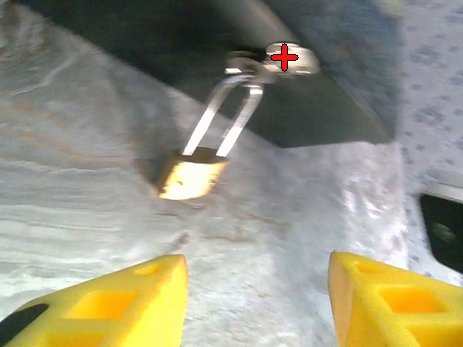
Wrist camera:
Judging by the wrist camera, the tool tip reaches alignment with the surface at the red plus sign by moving up.
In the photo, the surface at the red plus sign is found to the right of the gripper.
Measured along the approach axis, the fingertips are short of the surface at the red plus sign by 6 cm.
